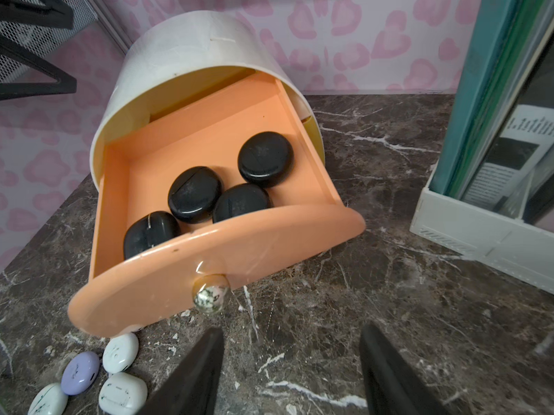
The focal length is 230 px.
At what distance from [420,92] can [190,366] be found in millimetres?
548

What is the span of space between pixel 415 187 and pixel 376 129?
0.453 feet

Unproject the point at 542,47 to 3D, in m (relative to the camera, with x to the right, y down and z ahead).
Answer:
(0.193, -0.108, 0.160)

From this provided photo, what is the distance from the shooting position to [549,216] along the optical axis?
0.19m

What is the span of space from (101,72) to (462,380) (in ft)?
3.21

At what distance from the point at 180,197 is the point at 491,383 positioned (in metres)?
0.34

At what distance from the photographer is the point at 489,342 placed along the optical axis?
0.23m

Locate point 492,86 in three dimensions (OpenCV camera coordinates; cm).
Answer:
(14.7, -7.7, 15.2)

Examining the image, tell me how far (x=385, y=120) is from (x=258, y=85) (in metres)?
0.30

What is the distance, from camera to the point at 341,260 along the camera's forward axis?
32.6 centimetres

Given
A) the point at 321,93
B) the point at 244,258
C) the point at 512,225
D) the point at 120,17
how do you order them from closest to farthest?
1. the point at 244,258
2. the point at 512,225
3. the point at 321,93
4. the point at 120,17

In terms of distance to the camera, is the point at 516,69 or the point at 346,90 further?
the point at 346,90

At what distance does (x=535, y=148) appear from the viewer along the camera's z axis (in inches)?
8.11

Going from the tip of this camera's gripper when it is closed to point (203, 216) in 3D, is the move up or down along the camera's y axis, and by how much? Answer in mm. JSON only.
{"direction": "up", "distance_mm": 44}

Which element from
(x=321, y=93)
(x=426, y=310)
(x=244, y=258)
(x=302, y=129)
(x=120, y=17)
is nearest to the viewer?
(x=244, y=258)

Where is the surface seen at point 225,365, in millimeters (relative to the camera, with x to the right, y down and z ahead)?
(-66, 191, 305)

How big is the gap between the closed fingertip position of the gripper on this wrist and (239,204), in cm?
10.4

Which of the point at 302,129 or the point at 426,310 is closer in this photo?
the point at 302,129

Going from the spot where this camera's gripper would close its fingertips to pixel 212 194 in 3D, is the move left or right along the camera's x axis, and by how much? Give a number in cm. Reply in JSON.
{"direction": "left", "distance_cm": 5.7}

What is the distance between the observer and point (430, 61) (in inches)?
16.78

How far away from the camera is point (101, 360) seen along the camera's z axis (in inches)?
14.33

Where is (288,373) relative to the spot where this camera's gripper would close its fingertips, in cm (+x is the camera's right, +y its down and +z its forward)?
(0.9, 13.5, 18.3)

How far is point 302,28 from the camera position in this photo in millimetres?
480

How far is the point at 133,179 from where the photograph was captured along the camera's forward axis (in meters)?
0.25

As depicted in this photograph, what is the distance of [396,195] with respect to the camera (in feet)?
1.15

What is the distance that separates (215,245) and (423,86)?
1.775ft

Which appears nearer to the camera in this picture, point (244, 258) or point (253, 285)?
point (244, 258)
